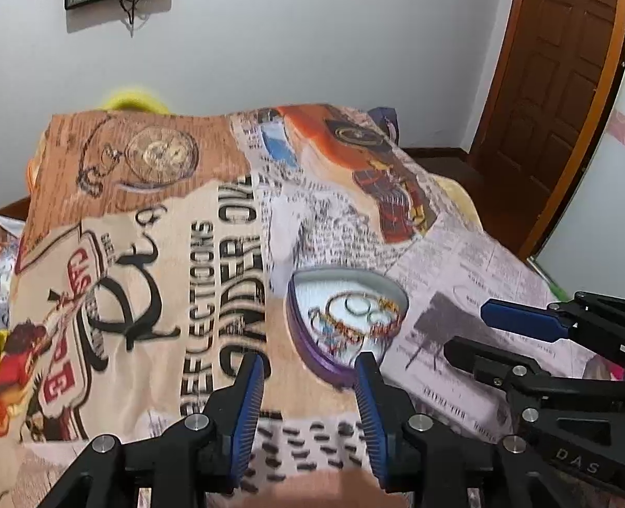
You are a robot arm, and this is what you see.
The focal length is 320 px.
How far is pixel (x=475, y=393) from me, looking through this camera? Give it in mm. approx. 220 millimetres
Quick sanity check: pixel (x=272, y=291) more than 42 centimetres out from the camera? no
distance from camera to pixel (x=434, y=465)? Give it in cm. approx. 5.7 centimetres
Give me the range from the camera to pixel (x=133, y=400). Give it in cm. approx. 17.3 centimetres
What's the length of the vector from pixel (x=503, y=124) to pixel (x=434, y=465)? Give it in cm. approx. 224.5 centimetres
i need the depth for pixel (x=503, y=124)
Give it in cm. approx. 170.6 centimetres
